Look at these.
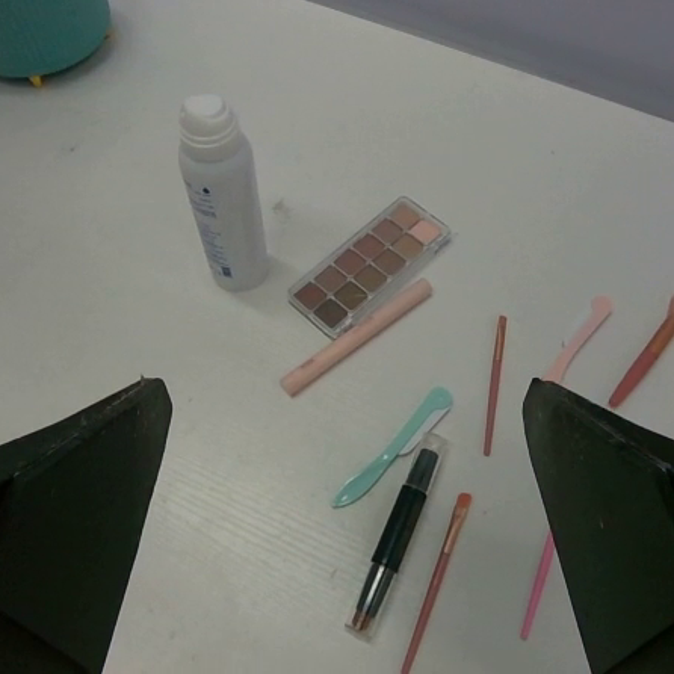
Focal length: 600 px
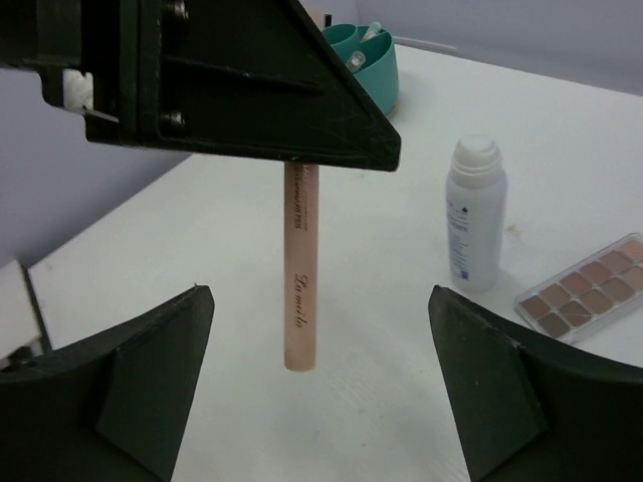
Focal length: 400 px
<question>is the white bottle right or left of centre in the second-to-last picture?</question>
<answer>Left.</answer>
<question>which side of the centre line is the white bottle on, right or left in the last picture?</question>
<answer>Right.</answer>
